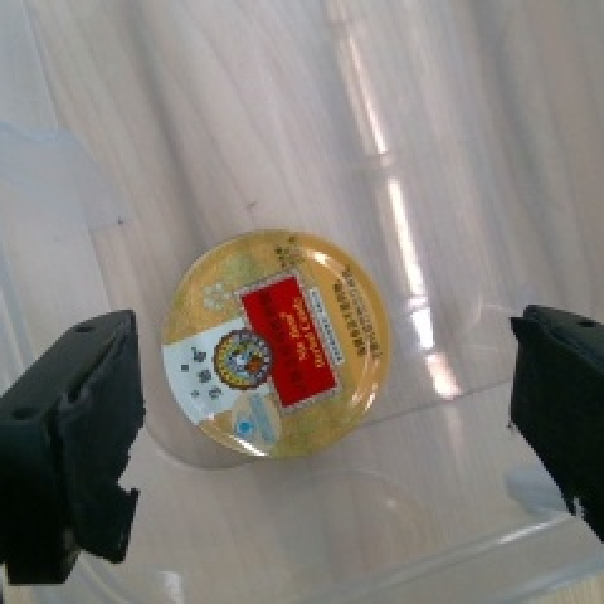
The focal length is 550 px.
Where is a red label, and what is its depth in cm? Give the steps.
Pixel: (278, 343)
Edges: (267, 285), (310, 395)
Apparent span = sqrt((310 - 267)^2 + (395 - 285)^2) = 118 px
Actual span: about 3.5 cm
Distance = focal length * actual span / apparent span = 550 * 3.5 / 118 = 16.3 cm
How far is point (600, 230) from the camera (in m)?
0.206
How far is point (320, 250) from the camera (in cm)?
16.6
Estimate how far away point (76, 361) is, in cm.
7.9
